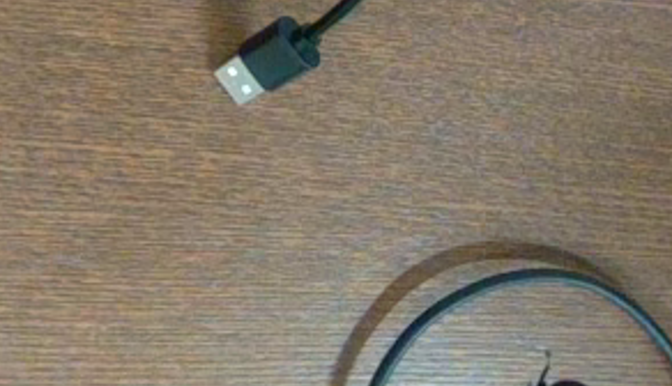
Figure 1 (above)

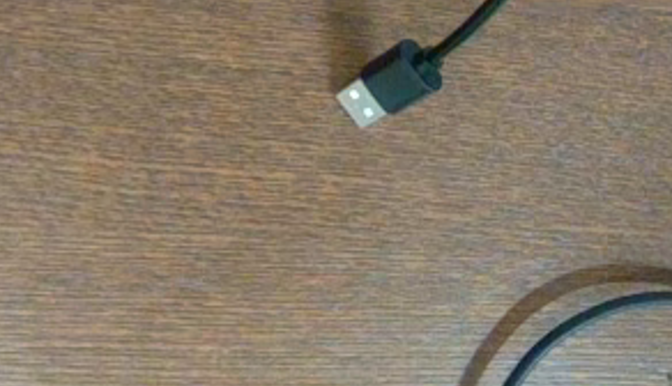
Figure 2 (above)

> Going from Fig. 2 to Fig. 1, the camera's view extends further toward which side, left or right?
right
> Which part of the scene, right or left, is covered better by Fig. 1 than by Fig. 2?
right
